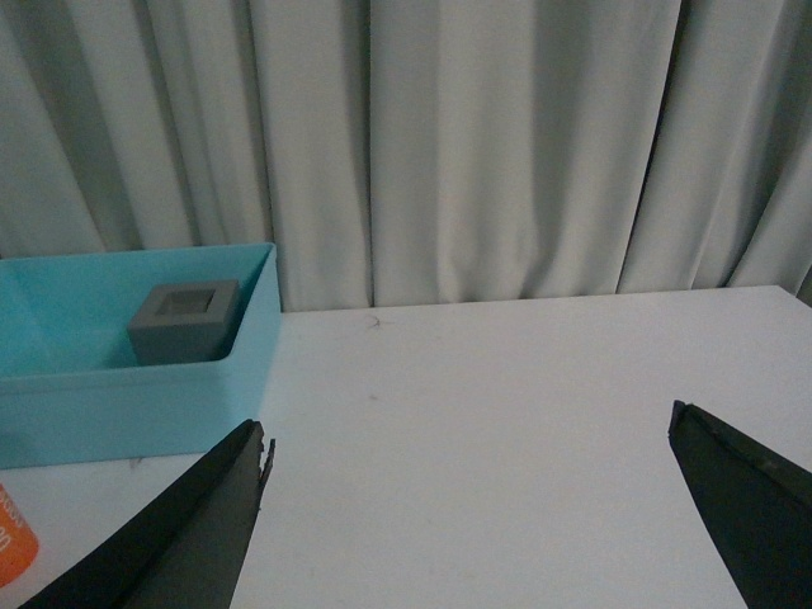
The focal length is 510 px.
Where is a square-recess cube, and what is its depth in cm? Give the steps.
Location: (184, 324)
Edges: (127, 326), (234, 319)
Size in the image = sqrt((234 - 127)**2 + (326 - 319)**2) = 107 px
Actual size ~ 9.7 cm
Depth = focal length * actual size / size in the image = 510 * 9.7 / 107 = 46.2 cm
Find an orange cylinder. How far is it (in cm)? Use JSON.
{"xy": [23, 551], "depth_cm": 35.0}
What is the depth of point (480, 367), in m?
0.549
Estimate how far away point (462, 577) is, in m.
0.348
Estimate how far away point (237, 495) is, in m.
0.087
